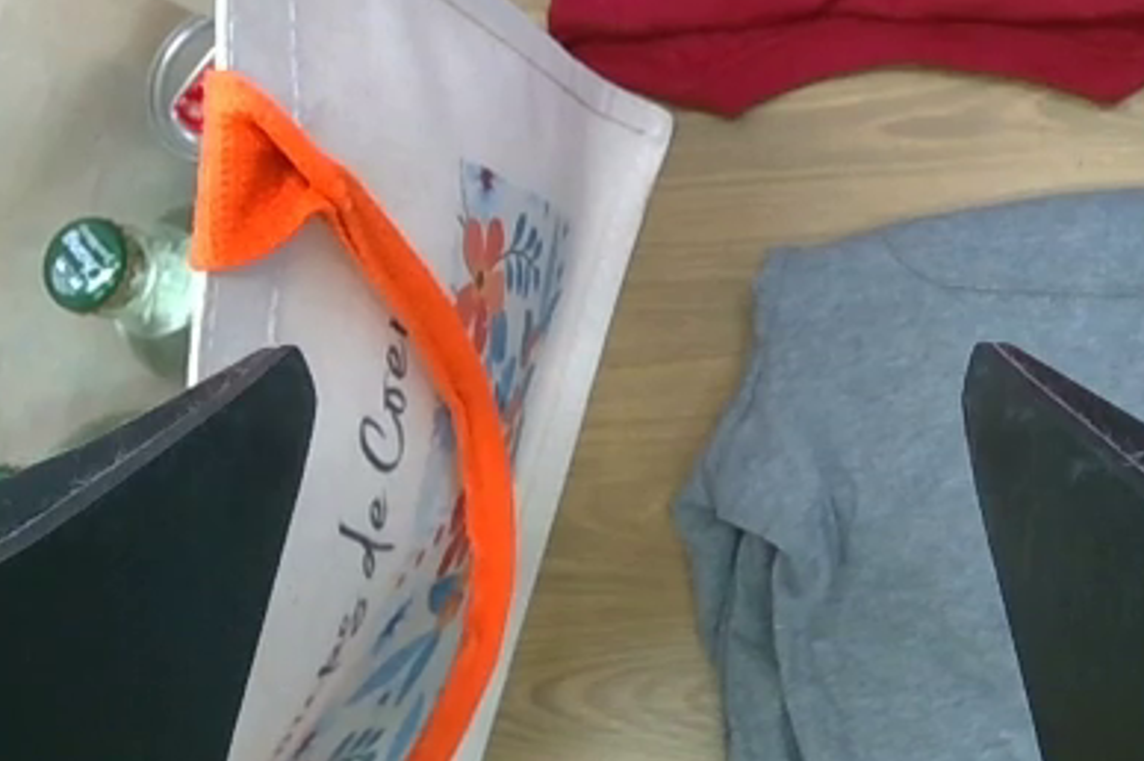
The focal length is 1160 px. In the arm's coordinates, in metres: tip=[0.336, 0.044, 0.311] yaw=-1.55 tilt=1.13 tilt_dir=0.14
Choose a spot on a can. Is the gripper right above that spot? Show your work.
Can: pixel (181, 63)
Going straight down, the gripper lands at: (842, 454)
Error right in the image ~ -0.197 m
Error up in the image ~ 0.123 m
Image right, in the arm's axes = (cos(yaw), sin(yaw)) = (cos(-1.55), sin(-1.55)) = (0.021, -1.000)
Image up, in the arm's axes = (-sin(yaw), cos(yaw)) = (1.000, 0.021)
Move = error right * image right + error up * image up = -0.197 * (0.021, -1.000) + 0.123 * (1.000, 0.021) = (0.119, 0.200) m
Target = tip + move = (0.336, 0.044) + (0.119, 0.200) = (0.455, 0.244) m
Length of the move = sqrt(0.119**2 + 0.200**2) = 0.233 m
Lined up (within 0.02 m)? 0.233 >= 0.02, so no
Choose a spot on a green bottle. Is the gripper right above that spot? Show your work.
Green bottle: pixel (110, 269)
Going straight down, the gripper lands at: (842, 454)
Error right in the image ~ -0.187 m
Error up in the image ~ 0.048 m
Image right, in the arm's axes = (cos(yaw), sin(yaw)) = (cos(-1.55), sin(-1.55)) = (0.021, -1.000)
Image up, in the arm's axes = (-sin(yaw), cos(yaw)) = (1.000, 0.021)
Move = error right * image right + error up * image up = -0.187 * (0.021, -1.000) + 0.048 * (1.000, 0.021) = (0.044, 0.188) m
Target = tip + move = (0.336, 0.044) + (0.044, 0.188) = (0.380, 0.232) m
Length of the move = sqrt(0.044**2 + 0.188**2) = 0.193 m
Lined up (within 0.02 m)? 0.193 >= 0.02, so no
